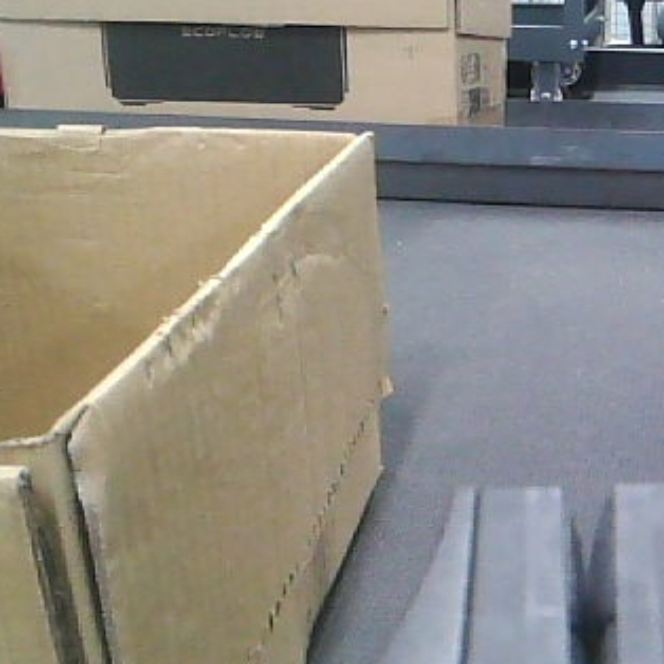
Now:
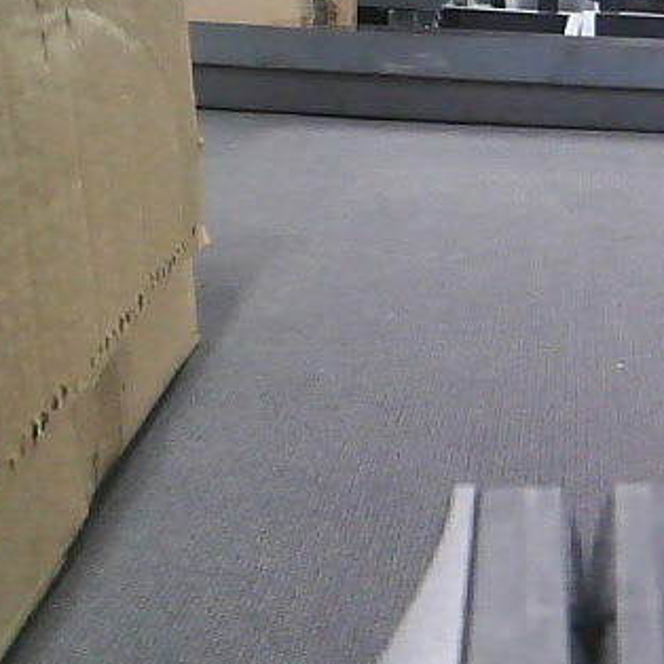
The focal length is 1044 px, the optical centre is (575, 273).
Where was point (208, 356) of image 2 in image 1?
[390, 487]
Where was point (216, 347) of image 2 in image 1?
[396, 477]
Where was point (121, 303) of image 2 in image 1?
[329, 479]
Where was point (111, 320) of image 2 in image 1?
[322, 498]
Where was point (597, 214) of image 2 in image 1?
out of view
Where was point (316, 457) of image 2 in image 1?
hidden
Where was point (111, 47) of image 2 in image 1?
[323, 278]
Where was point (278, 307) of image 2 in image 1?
[447, 433]
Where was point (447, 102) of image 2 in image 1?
[591, 188]
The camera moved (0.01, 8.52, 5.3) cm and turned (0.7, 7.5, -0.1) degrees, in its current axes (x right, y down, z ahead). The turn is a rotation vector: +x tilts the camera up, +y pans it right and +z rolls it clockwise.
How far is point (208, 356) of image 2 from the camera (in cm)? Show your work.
Same point in image 1: (390, 487)
Lens distortion: small
With the camera's turn undone = (390, 487) rotated by (-0.7, -7.5, 0.1) degrees = (244, 507)
Shift in y = 507 - 356 = 151 px
Pixels from centre = 507 - 273 = 234 px
Depth = (focal length × move down - pixels from centre × move ahead) / shift = (1044 × 8.52 - 234 × 5.3) / 151 = (8894.88 - 1240.2) / 151 = 7654.68 / 151 = 50.7 cm
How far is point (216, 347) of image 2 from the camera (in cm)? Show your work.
Same point in image 1: (396, 477)
Lens distortion: small
With the camera's turn undone = (396, 477) rotated by (-0.7, -7.5, 0.1) degrees = (250, 497)
Shift in y = 497 - 347 = 150 px
Pixels from centre = 497 - 273 = 224 px
Depth = (focal length × move down - pixels from centre × move ahead) / shift = (1044 × 8.52 - 224 × 5.3) / 150 = (8894.88 - 1187.2) / 150 = 7707.68 / 150 = 51.4 cm
